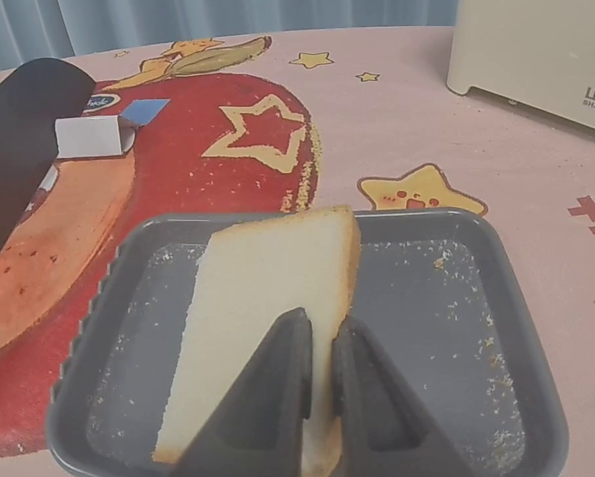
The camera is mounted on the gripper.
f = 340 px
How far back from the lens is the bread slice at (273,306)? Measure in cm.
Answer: 9.8
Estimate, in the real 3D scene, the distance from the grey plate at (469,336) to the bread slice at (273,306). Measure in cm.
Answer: 6.9
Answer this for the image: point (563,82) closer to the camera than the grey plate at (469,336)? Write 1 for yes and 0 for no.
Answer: 0
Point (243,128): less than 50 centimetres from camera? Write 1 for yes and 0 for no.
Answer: 1
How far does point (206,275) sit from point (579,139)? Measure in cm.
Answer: 23.1
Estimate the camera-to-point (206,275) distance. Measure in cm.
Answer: 11.3
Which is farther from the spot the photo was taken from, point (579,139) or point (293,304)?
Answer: point (579,139)
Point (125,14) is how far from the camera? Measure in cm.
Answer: 76.6
